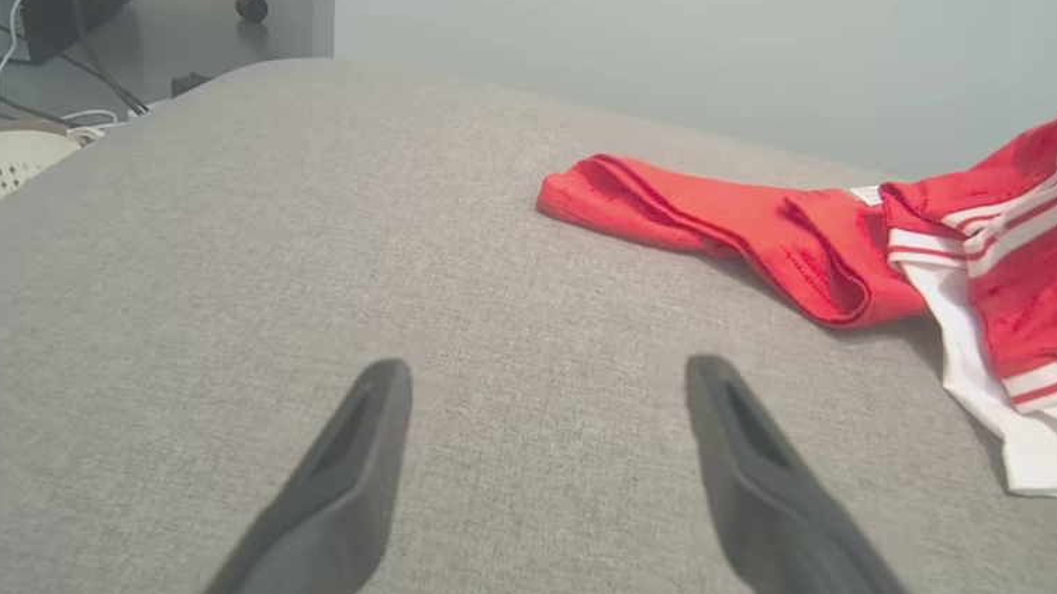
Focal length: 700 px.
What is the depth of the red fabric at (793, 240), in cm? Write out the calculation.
Actual size ≈ 16.6 cm
Opposite edges: (587, 159), (912, 288)
Size in pixels = √((912 − 587)² + (288 − 159)²) = 350 px
Distance = focal length × actual size ÷ size in pixels = 700 × 16.6 ÷ 350 = 33.2 cm
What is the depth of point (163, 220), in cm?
30.7
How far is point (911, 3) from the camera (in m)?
0.687
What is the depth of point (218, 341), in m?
0.250
